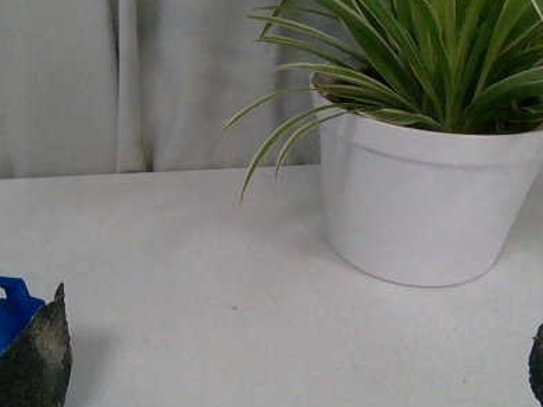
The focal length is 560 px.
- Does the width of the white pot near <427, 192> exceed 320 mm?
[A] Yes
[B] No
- B
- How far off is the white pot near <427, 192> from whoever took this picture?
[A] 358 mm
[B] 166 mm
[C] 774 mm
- A
